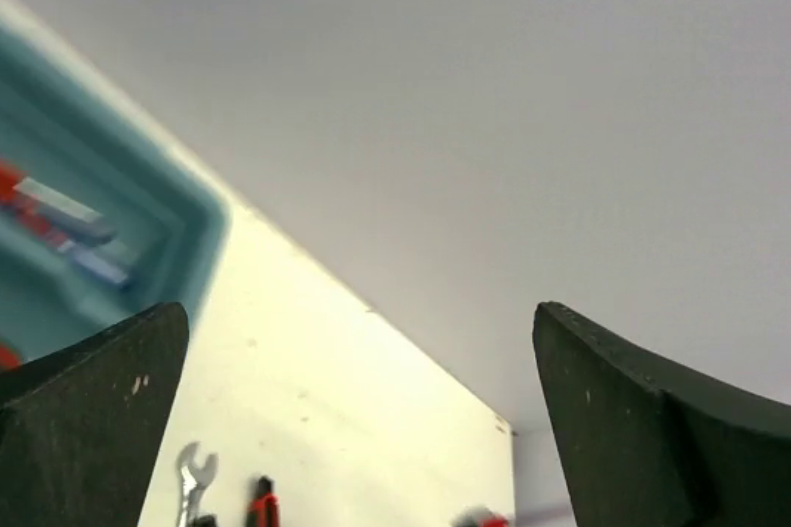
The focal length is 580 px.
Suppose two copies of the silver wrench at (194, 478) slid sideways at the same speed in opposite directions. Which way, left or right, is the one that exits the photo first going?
left
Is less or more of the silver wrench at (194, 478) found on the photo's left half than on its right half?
more
